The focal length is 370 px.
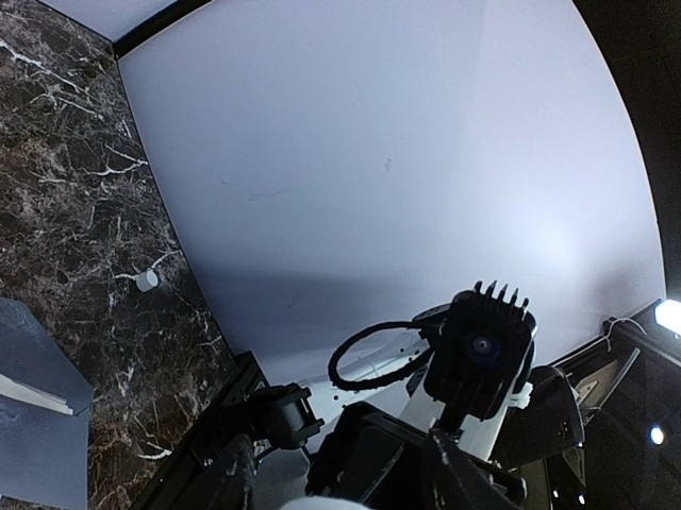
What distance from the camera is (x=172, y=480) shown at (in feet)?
1.133

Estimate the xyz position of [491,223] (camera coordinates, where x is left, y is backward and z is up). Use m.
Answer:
(-0.295, -0.630, 0.060)

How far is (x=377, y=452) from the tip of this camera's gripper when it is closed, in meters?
0.058

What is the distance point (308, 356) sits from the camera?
2.303ft

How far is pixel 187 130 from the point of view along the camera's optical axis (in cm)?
66.2

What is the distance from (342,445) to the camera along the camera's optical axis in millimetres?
156

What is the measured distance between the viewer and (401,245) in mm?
653

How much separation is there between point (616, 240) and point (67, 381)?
0.919m

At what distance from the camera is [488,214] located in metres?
0.627

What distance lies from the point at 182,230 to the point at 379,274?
396mm

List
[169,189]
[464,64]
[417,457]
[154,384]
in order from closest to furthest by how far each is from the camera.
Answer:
[417,457] → [154,384] → [464,64] → [169,189]

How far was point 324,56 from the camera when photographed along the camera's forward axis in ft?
2.028

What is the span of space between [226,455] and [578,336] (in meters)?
0.792

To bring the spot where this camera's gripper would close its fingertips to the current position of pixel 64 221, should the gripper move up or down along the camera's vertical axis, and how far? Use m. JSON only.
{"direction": "up", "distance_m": 0.095}

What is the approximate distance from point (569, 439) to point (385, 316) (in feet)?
1.633

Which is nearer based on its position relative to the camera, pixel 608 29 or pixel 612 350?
pixel 612 350

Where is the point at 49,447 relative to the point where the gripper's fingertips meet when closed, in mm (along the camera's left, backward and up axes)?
(247, -127, -112)

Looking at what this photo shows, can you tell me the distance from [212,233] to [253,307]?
166 millimetres

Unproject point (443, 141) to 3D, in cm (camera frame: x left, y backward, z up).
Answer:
(-20.2, -61.9, 20.7)

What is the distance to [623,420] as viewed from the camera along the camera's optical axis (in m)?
2.811

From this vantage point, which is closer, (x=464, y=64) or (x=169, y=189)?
(x=464, y=64)

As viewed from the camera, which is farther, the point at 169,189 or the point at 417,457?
the point at 169,189

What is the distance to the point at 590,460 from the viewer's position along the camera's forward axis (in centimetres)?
342.7

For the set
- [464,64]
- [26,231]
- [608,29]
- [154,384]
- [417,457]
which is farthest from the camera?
[608,29]

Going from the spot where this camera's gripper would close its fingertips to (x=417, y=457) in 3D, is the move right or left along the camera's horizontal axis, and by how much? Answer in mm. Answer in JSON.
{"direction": "right", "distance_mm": 33}

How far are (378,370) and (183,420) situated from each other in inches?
10.73

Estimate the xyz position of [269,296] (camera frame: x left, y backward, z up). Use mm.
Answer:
(118, -691, -78)
